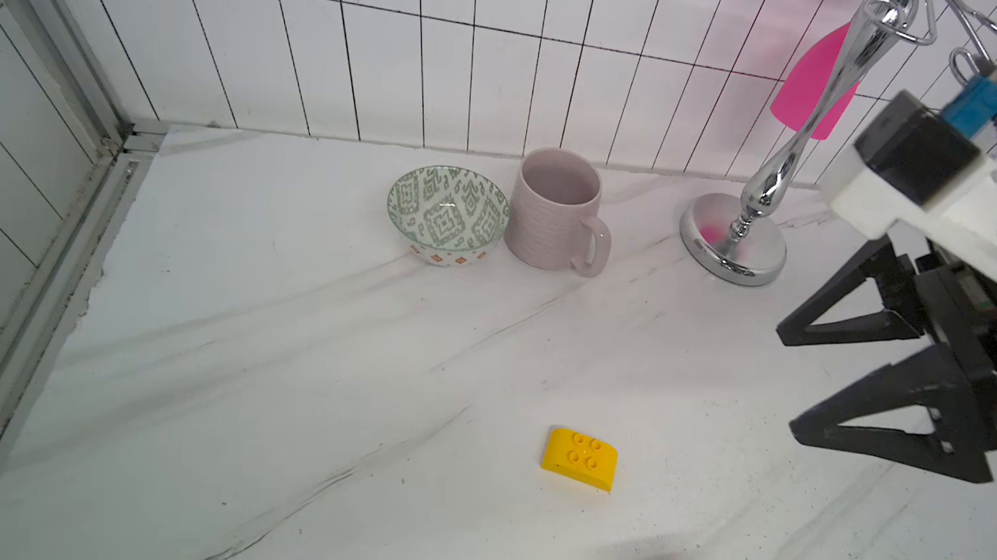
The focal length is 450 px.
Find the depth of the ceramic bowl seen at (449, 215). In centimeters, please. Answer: 48.9 cm.
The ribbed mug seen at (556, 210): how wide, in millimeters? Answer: 90 mm.
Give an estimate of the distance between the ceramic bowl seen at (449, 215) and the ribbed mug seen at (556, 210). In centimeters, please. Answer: 12.6 cm.
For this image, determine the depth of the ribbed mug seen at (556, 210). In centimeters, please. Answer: 44.3 cm.
